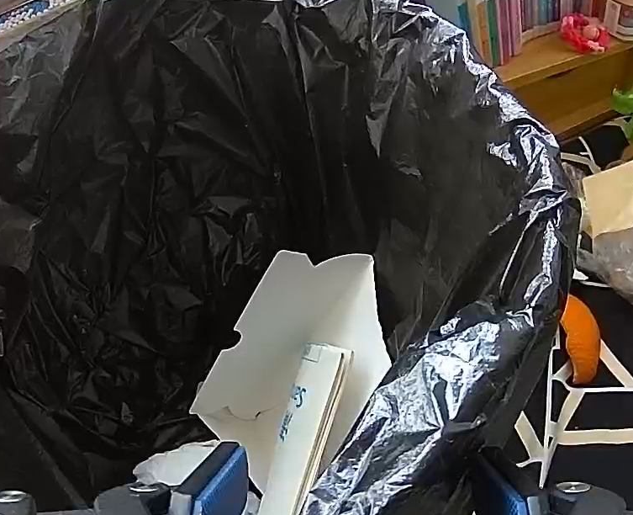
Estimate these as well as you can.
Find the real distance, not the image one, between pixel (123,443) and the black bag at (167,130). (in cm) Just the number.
18.9
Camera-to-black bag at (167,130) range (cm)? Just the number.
32.5
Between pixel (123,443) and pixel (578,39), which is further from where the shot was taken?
pixel (578,39)
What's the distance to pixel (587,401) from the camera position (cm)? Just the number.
39.9
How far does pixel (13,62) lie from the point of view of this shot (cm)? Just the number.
26.1
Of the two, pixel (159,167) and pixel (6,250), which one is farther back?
pixel (159,167)
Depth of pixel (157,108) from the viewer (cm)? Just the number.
31.7
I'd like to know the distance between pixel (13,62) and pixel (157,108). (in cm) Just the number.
8.3
